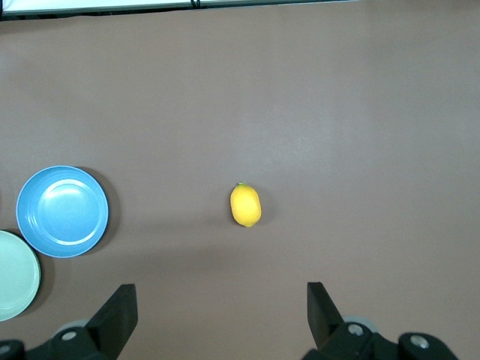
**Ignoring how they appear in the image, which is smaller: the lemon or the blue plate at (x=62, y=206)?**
the lemon

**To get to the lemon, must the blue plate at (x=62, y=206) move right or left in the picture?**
right

